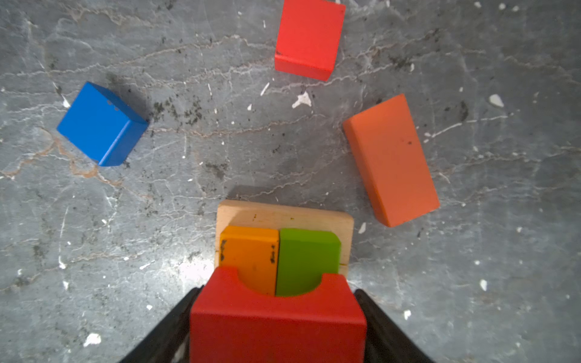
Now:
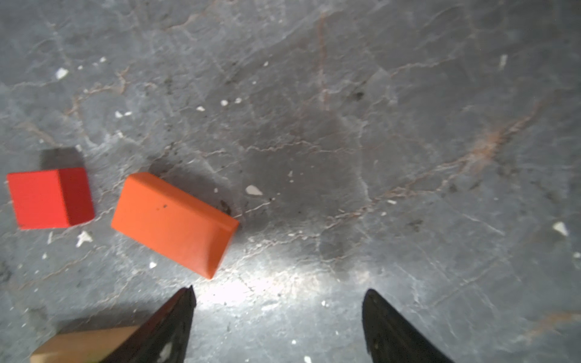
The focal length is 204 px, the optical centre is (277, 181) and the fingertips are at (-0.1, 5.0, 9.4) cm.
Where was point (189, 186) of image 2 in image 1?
[436, 78]
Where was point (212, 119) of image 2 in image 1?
[485, 18]
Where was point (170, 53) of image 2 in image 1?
out of view
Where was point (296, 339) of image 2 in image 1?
[480, 260]
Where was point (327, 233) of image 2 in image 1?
[548, 161]
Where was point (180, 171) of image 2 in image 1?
[434, 59]
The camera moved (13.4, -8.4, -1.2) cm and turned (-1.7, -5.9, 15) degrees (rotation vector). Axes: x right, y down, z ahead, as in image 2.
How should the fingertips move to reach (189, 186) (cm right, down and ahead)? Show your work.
Match in image 1: (436, 78)
Lens distortion: small
With the camera's turn undone = (436, 78) rotated by (1.7, 5.9, -15) degrees = (438, 16)
Shift in x = 438 - 189 = 249 px
Pixels from centre = 438 - 277 = 161 px
Depth = (focal length * move right - pixels from centre * move ahead) / shift = (204 * 13.4 - 161 * (-1.2)) / 249 = (2733.6 - (-193.2)) / 249 = 2926.8 / 249 = 11.8 cm
Right of the camera = (x - centre x) * depth / focal length = (189 - 277) * 11.8 / 204 = -5.1 cm
Down from the camera = (y - centre y) * depth / focal length = (186 - 181) * 11.8 / 204 = 0.3 cm
From the fingertips = (right, down, depth) - fingertips = (-5.1, 0.3, 11.8) - (-0.1, 5.0, 9.4) = (-5.0, -4.7, 2.4) cm
Is that point where the fingertips would close? no
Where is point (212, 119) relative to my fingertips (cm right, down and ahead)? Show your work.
Match in image 1: (485, 18)
Lens distortion: small
With the camera's turn undone = (485, 18) rotated by (1.7, 5.9, -15) degrees = (480, -70)
Shift in x = 480 - 212 = 268 px
Pixels from centre = 480 - 277 = 203 px
Depth = (focal length * move right - pixels from centre * move ahead) / shift = (204 * 13.4 - 203 * (-1.2)) / 268 = (2733.6 - (-243.6)) / 268 = 2977.2 / 268 = 11.1 cm
Right of the camera ≈ -3.5 cm
Down from the camera ≈ -3.2 cm
From the fingertips = (right, down, depth) - fingertips = (-3.5, -3.2, 11.1) - (-0.1, 5.0, 9.4) = (-3.4, -8.2, 1.7) cm
Is that point where the fingertips would close? no
